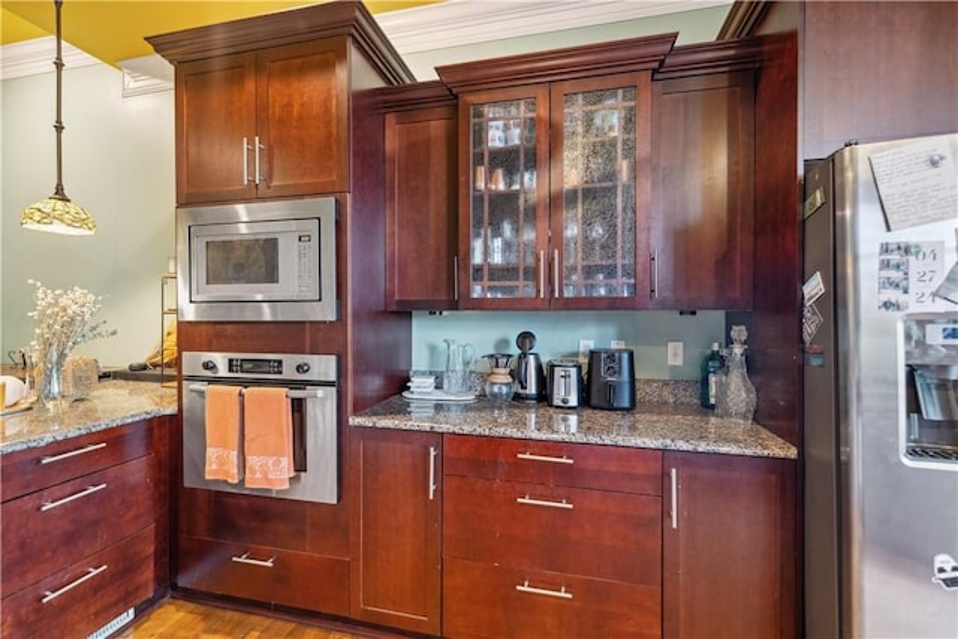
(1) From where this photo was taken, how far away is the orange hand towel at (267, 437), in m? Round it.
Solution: 2.26 metres.
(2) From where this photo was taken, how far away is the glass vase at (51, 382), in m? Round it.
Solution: 2.36 metres.
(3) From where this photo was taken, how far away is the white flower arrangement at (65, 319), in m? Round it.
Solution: 2.34 metres.
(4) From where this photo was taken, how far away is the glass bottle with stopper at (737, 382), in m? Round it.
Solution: 2.22 metres.
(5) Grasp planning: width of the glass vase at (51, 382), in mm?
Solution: 121 millimetres.
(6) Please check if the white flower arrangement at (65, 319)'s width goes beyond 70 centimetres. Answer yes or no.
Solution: No.
